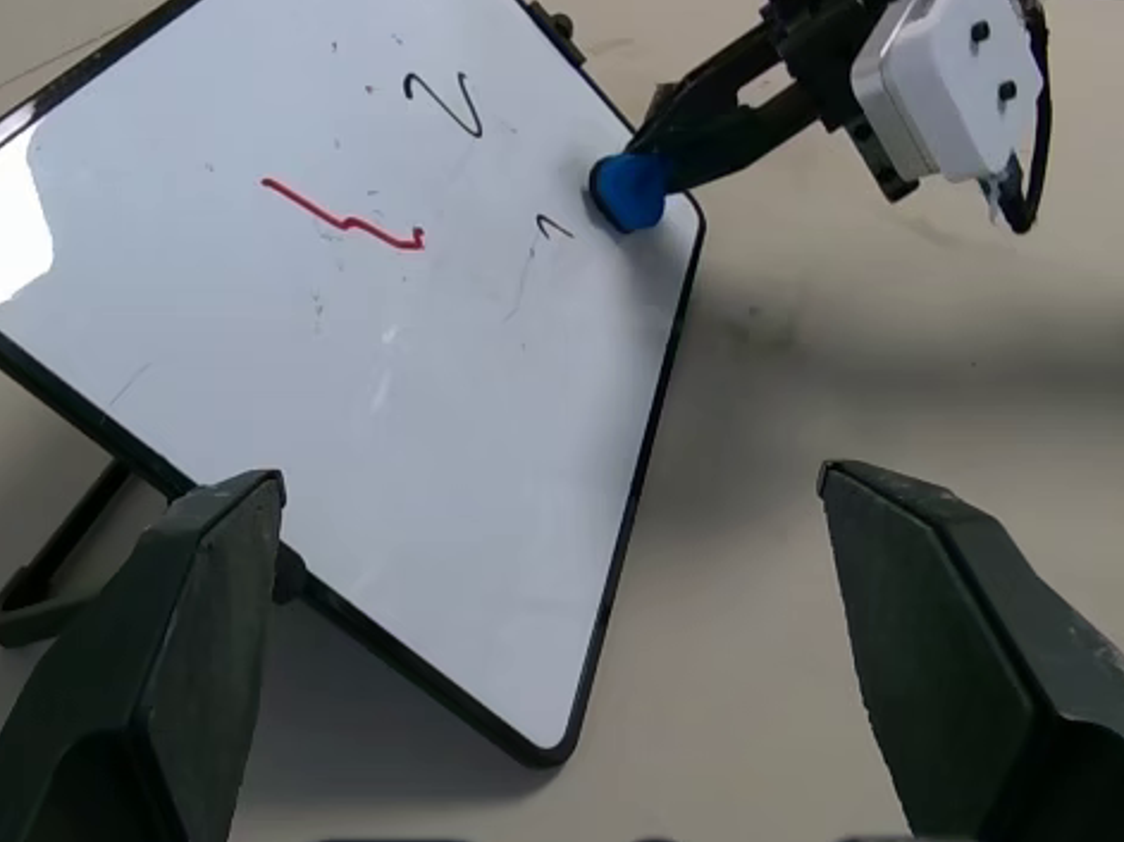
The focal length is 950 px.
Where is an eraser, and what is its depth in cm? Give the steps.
Pixel: (628, 182)
Edges: (588, 193), (667, 193)
Apparent span = 667 − 588 = 79 px
Physical span ≈ 3.2 cm
Depth = focal length × physical span / apparent span = 950 × 3.2 / 79 = 38.5 cm
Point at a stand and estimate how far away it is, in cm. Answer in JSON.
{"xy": [25, 618], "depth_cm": 26.7}
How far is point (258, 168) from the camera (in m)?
0.266
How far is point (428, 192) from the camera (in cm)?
31.4
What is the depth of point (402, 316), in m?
0.283
